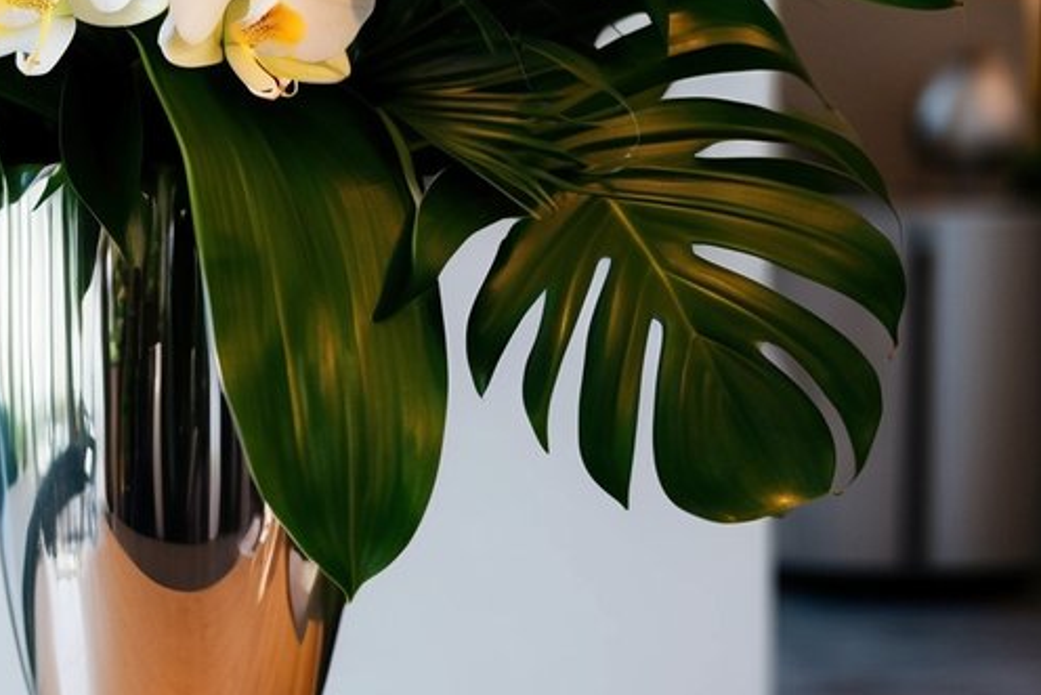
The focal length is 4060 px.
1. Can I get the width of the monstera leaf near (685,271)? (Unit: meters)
0.18 m or so.
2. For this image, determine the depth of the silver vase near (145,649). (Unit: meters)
Close to 1.50 m.
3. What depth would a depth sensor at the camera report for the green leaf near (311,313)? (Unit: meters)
Somewhere near 1.39 m.
